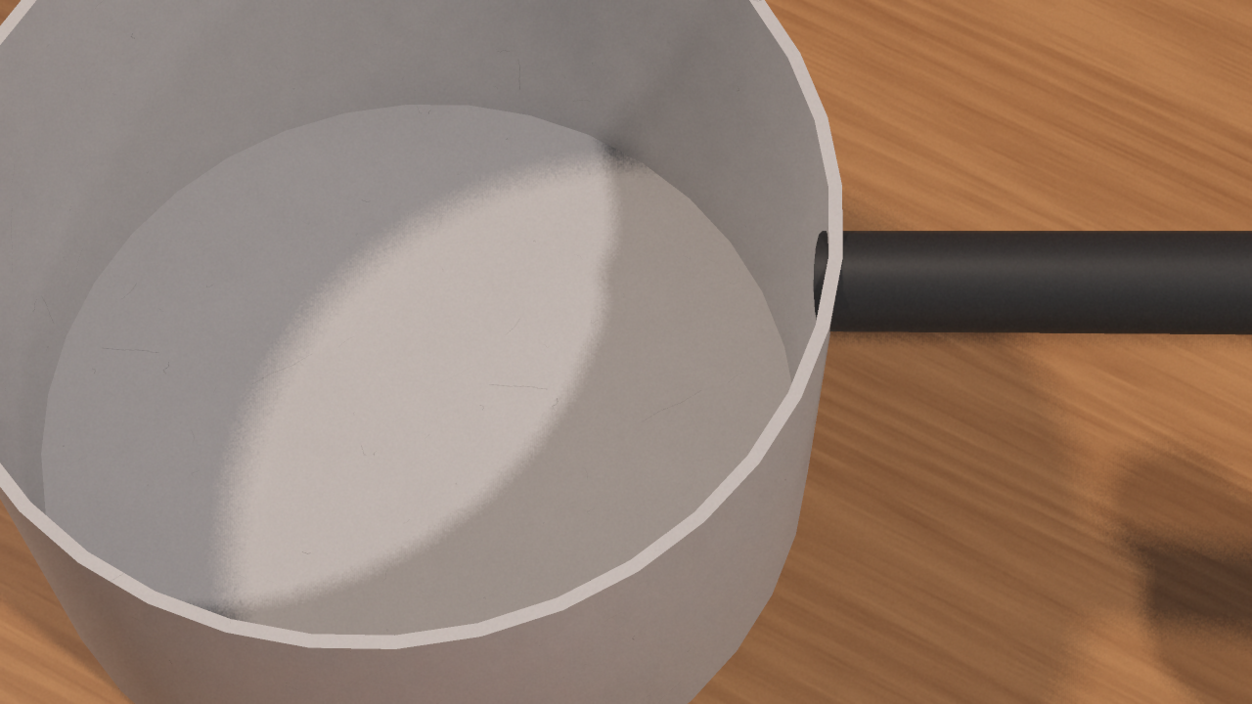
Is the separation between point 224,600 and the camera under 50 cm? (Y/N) N.
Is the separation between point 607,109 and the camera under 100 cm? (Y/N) Y.
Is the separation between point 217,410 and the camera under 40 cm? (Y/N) N.
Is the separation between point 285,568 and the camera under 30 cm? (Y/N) N.
